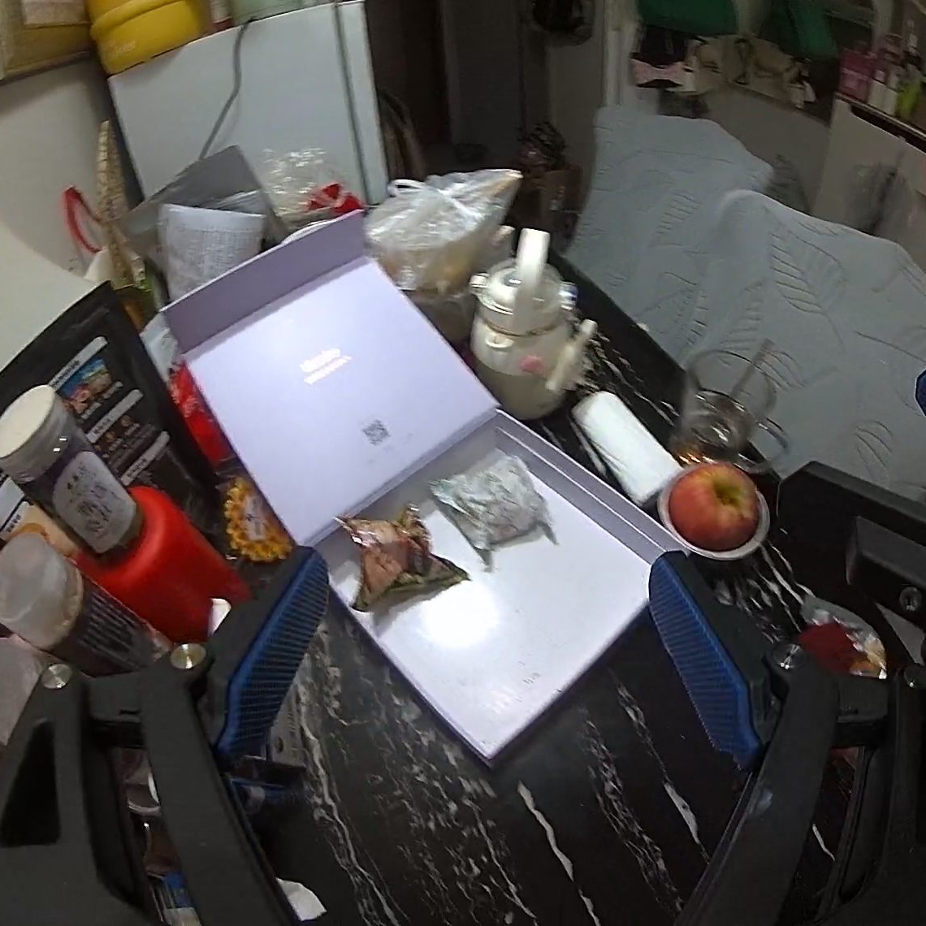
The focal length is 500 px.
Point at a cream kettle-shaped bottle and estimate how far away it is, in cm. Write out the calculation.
Pixel: (528, 344)
Edge pixels: (473, 354), (575, 302)
Size in pixels = √((575 − 473)² + (354 − 302)²) = 114 px
Real size ≈ 11.2 cm
Distance from the camera = focal length × real size ÷ size in pixels = 500 × 11.2 ÷ 114 = 49.1 cm
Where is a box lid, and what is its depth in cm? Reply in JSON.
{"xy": [325, 378], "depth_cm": 44.4}
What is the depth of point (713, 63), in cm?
156.1
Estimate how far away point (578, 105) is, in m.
1.97
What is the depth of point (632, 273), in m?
0.91
